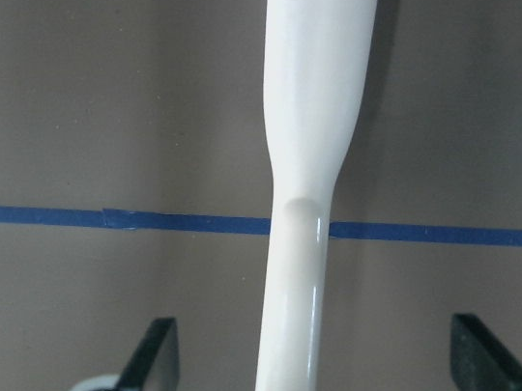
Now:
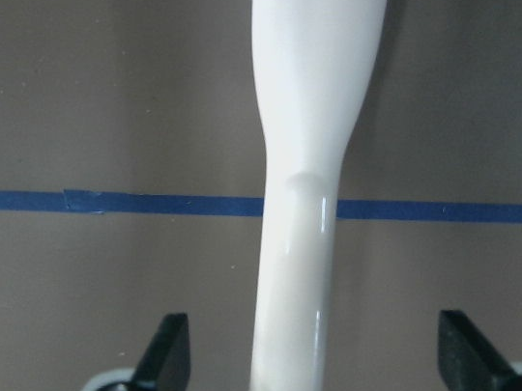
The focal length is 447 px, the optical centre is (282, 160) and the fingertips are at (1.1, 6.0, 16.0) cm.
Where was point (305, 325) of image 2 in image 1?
[303, 331]
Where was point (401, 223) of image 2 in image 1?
[389, 243]
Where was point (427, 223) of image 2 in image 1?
[412, 243]
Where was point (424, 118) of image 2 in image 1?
[408, 154]
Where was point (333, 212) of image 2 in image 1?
[326, 232]
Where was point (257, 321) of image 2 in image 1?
[263, 327]
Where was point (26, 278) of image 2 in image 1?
[66, 284]
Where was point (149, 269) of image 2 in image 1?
[171, 279]
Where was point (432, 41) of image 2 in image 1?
[413, 90]
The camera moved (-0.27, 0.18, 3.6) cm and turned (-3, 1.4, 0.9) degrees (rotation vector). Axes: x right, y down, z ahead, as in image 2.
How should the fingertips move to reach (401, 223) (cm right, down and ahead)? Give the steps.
Match in image 1: (389, 243)
Lens distortion: small
Without the rotation = (389, 243) rotated by (3, -1.4, -0.9) degrees = (378, 217)
Parallax in x = 378 - 401 = -23 px
Pixels from centre = 378 - 282 = 96 px
Depth = (focal length * move right - pixels from centre * move ahead) / parallax = (447 * (-0.27) - 96 * 3.6) / (-23) = (-120.69 - 345.6) / (-23) = -466.29 / (-23) = 20.3 cm
Right of the camera = (x - centre x) * depth / focal length = (401 - 282) * 20.3 / 447 = 5.4 cm
Down from the camera = (y - centre y) * depth / focal length = (223 - 160) * 20.3 / 447 = 2.9 cm
From the fingertips = (right, down, depth) - fingertips = (5.4, 2.9, 20.3) - (1.1, 6.0, 16.0) = (4.3, -3.1, 4.3) cm
Would closing now pinch that exact spot? no
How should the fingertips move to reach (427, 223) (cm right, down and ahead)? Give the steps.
Match in image 1: (412, 243)
Lens distortion: small
Without the rotation = (412, 243) rotated by (3, -1.4, -0.9) degrees = (400, 217)
Parallax in x = 400 - 427 = -27 px
Pixels from centre = 400 - 282 = 118 px
Depth = (focal length * move right - pixels from centre * move ahead) / parallax = (447 * (-0.27) - 118 * 3.6) / (-27) = (-120.69 - 424.8) / (-27) = -545.49 / (-27) = 20.2 cm
Right of the camera = (x - centre x) * depth / focal length = (427 - 282) * 20.2 / 447 = 6.6 cm
Down from the camera = (y - centre y) * depth / focal length = (223 - 160) * 20.2 / 447 = 2.8 cm
From the fingertips = (right, down, depth) - fingertips = (6.6, 2.8, 20.2) - (1.1, 6.0, 16.0) = (5.5, -3.2, 4.2) cm
Would closing now pinch that exact spot? no
